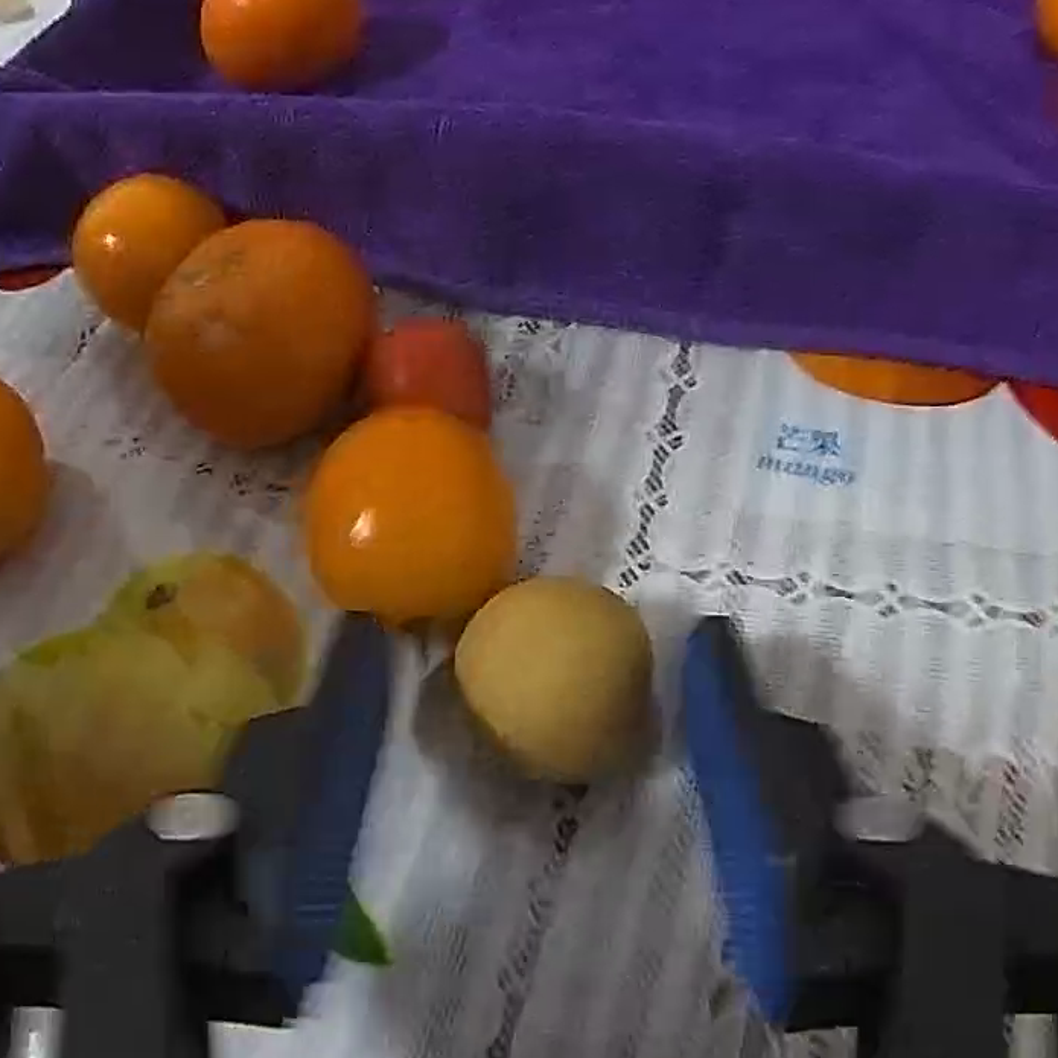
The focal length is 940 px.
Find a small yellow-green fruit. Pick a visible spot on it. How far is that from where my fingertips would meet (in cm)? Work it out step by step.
Where the fingertips would meet: at (543, 658), depth ~ 12.9 cm
Small yellow-green fruit: at (554, 661), depth ~ 10.6 cm
Ahead = object depth - fingertip depth = 10.6 - 12.9 = -2.3 cm
Right of the fingertips ~ 0.1 cm
Down from the fingertips ~ -0.6 cm
Distance = sqrt(ahead**2 + right**2 + down**2) = sqrt((-2.3)**2 + 0.1**2 + (-0.6)**2) = 2.4 cm
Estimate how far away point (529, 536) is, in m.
0.148
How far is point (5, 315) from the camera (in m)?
0.194
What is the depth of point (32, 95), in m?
0.185
